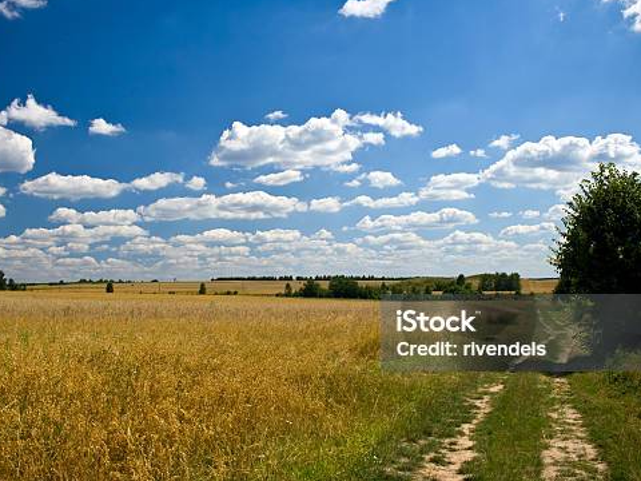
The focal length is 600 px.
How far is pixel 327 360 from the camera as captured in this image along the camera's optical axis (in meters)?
17.0

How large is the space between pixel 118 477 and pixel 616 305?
24372 millimetres

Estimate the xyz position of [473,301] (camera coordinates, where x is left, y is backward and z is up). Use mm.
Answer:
(-11896, -47266, -4747)

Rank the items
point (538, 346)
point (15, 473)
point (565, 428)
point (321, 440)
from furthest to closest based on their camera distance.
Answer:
point (538, 346) → point (565, 428) → point (321, 440) → point (15, 473)

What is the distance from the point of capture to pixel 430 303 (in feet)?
120

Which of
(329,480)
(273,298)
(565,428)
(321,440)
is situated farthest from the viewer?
(273,298)

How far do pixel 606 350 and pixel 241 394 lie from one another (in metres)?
20.2

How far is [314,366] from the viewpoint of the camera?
1462cm

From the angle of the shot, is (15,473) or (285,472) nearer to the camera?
(15,473)

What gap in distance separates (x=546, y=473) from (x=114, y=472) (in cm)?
619

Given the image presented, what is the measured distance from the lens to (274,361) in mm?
13988

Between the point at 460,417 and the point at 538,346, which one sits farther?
the point at 538,346

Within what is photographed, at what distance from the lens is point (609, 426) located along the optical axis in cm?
1232

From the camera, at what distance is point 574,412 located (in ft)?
47.5

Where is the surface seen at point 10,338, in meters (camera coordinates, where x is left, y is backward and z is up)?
(7.33, -14.07, -2.32)

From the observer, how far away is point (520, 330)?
38686 millimetres

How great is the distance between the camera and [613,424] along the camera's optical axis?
12479 millimetres

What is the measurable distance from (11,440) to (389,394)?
9.06 meters

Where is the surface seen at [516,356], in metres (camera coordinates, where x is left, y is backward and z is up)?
(-10.03, -31.19, -5.94)

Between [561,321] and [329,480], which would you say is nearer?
[329,480]

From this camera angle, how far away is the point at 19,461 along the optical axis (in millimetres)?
7014

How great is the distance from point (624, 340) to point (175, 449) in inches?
877

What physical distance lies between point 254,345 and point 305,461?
8376 millimetres
